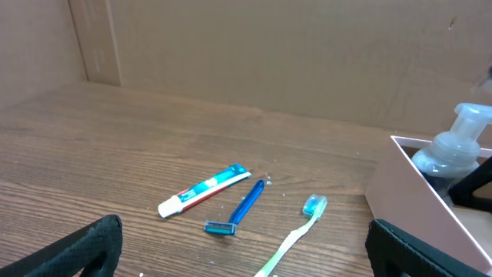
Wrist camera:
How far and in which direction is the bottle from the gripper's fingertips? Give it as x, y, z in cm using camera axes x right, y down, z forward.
(22.4, -0.9, 18.4)
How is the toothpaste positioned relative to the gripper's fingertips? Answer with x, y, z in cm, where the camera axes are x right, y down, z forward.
(-7.8, 4.1, 20.6)
